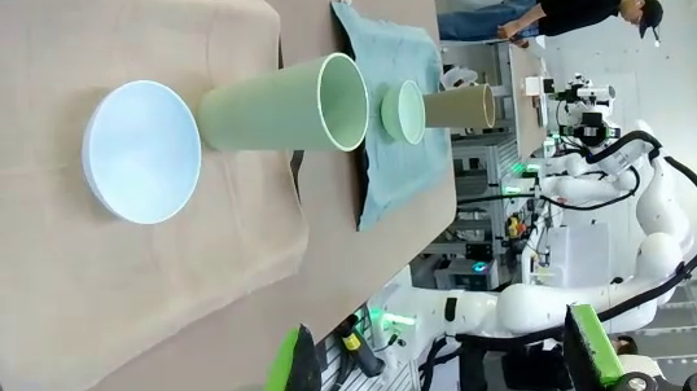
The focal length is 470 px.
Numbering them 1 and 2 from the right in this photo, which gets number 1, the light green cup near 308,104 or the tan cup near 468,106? The tan cup.
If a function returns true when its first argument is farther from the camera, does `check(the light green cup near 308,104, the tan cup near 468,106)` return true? No.
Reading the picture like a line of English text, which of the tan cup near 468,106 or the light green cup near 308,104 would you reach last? The tan cup.
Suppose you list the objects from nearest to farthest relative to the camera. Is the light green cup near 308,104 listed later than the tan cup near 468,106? No.
